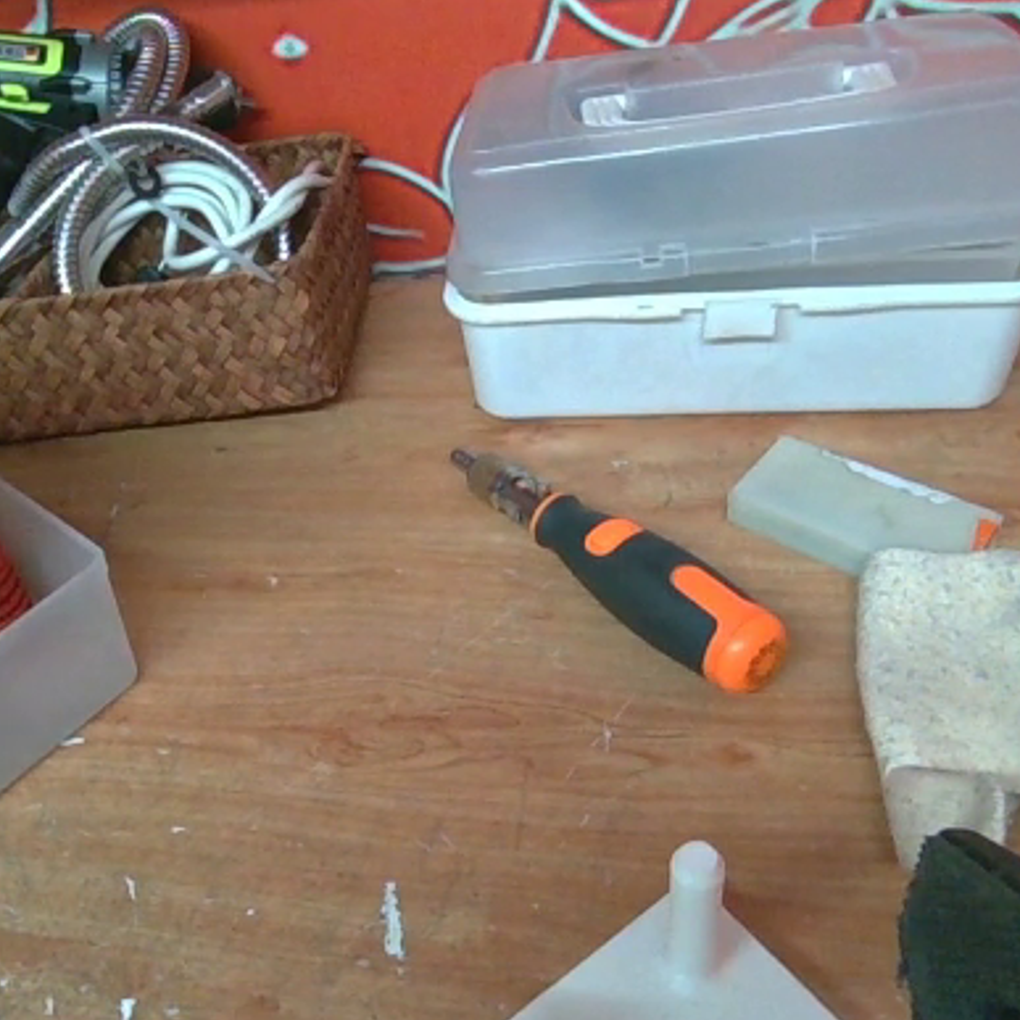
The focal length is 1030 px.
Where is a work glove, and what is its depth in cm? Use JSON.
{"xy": [1016, 673], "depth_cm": 35.0}
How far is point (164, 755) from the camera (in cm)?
40.4
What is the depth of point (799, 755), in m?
0.363
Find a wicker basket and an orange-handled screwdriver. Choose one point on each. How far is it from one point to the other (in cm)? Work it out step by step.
Wicker basket: at (191, 349), depth ≈ 51.9 cm
Orange-handled screwdriver: at (676, 602), depth ≈ 37.9 cm
Difference in the image plane ≈ 24.1 cm
Depth difference = 51.9 − 37.9 = 14.0 cm
Total distance = √(difference in the image plane² + depth difference²) = √(24.1² + 14.0²) = 27.9 cm
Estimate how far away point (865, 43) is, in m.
0.467
